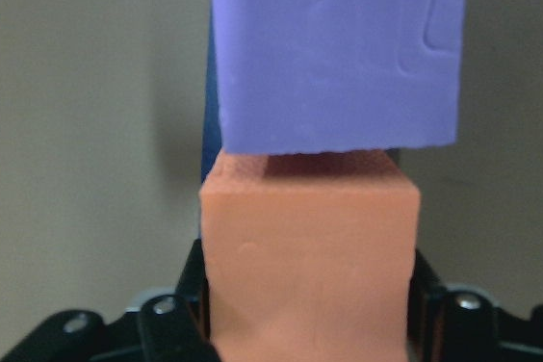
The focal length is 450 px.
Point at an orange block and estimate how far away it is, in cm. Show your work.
Location: (306, 269)
Endpoints: (206, 267), (412, 268)
Size in pixels = sqrt((412 - 206)^2 + (268 - 267)^2) = 206 px
Real size ≈ 5.6 cm
Depth = focal length * real size / size in pixels = 450 * 5.6 / 206 = 12.2 cm
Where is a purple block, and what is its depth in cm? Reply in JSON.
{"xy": [335, 37], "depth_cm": 10.6}
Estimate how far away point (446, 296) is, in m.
0.12
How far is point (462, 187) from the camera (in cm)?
17.4
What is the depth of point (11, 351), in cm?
9.2
